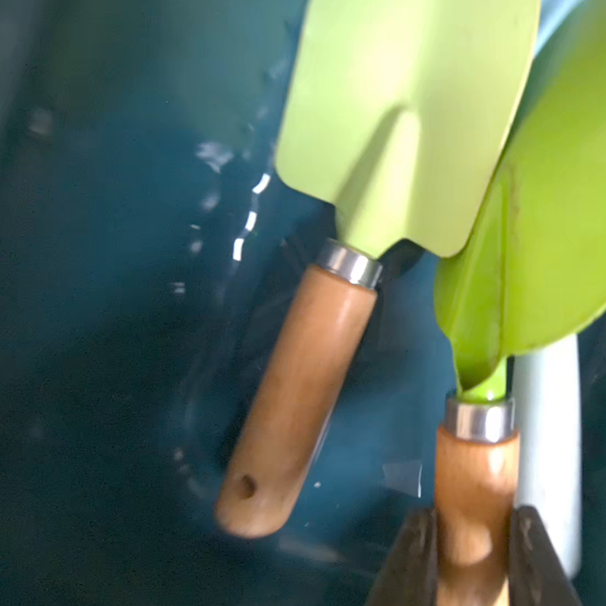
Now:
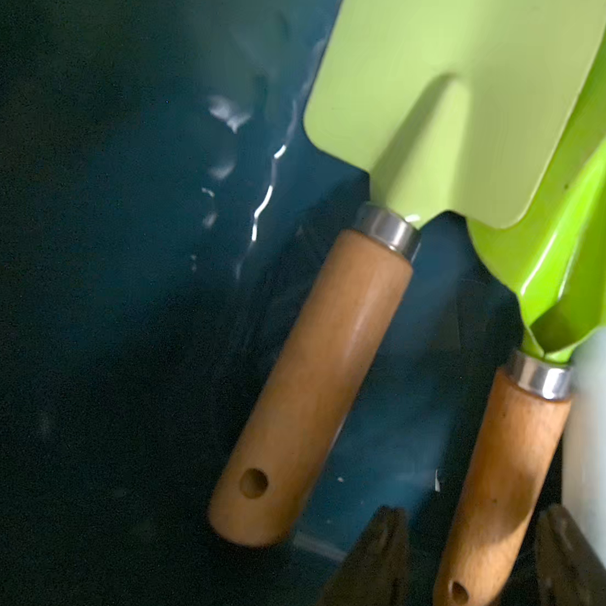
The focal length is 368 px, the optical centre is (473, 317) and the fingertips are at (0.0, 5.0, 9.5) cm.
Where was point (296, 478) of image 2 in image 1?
[280, 484]
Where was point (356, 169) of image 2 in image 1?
[322, 202]
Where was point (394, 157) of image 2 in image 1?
[354, 192]
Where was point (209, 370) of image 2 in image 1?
[192, 385]
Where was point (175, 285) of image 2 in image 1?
[162, 308]
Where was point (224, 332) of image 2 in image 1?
[206, 350]
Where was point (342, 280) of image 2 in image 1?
[306, 313]
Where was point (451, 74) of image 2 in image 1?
[402, 106]
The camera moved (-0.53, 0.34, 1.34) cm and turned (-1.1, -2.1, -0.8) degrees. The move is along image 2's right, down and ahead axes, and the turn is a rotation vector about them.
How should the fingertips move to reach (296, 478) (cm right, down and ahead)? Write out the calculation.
In image 1: (280, 484)
Lens distortion: small
With the camera's turn undone = (280, 484) rotated by (1.1, 2.1, 0.8) degrees = (296, 470)
Disparity in y = 470 - 478 = -8 px, too small to triangulate
Depth by eye ≈ 8.8 cm
Right of the camera ≈ -4.2 cm
Down from the camera ≈ 3.6 cm
From the fingertips = (right, down, depth) - fingertips = (-4.2, 3.6, 8.8) - (0.0, 5.0, 9.5) = (-4.2, -1.4, -0.7) cm
Between the fingers? maybe
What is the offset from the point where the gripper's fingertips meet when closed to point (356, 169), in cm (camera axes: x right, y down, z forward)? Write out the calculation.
In image 1: (322, 202)
Lens distortion: small
With the camera's turn undone = (322, 202) rotated by (1.1, 2.1, 0.8) degrees = (338, 194)
Disparity in y = 194 - 169 = 25 px
Pixels from centre = 194 - 317 = -123 px
Depth = (focal length * move down - pixels from centre * move ahead) / disparity = (368 * 0.34 - (-123) * 1.34) / 25 = (125.12 - (-164.82)) / 25 = 289.94 / 25 = 11.6 cm
Right of the camera ≈ -3.7 cm
Down from the camera ≈ -4.4 cm
From the fingertips = (right, down, depth) - fingertips = (-3.7, -4.4, 11.6) - (0.0, 5.0, 9.5) = (-3.7, -9.4, 2.1) cm
Between the fingers? no
